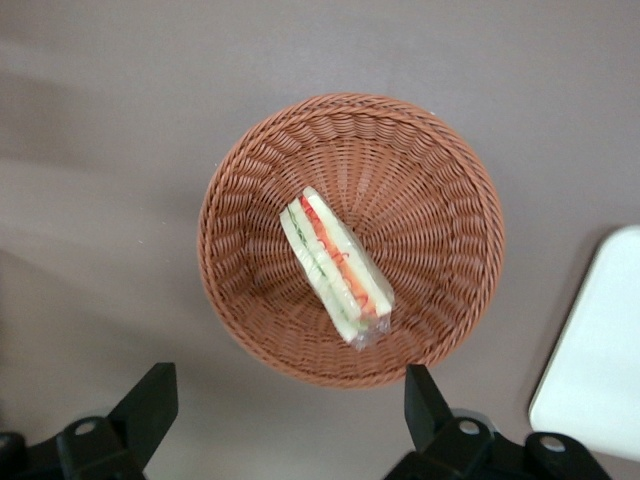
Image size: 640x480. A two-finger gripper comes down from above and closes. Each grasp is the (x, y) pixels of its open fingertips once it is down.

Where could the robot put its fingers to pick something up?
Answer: [[314, 318], [389, 259]]

